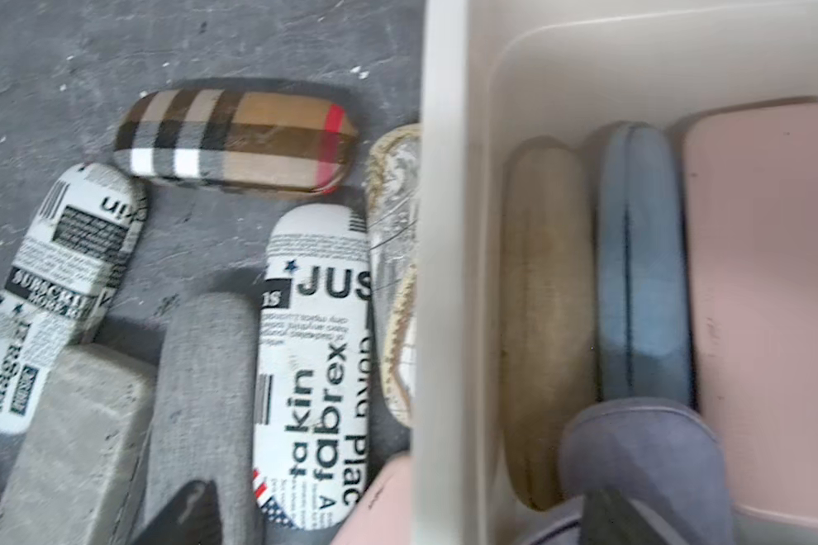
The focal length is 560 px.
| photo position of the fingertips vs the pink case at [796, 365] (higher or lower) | lower |
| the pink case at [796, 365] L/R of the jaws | right |
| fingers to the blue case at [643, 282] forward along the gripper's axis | 14 cm |
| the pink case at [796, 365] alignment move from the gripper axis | right: 16 cm / down: 7 cm |
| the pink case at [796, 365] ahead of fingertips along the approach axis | 11 cm |
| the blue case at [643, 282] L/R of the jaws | right |
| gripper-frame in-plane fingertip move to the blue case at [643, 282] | right: 10 cm / down: 5 cm |
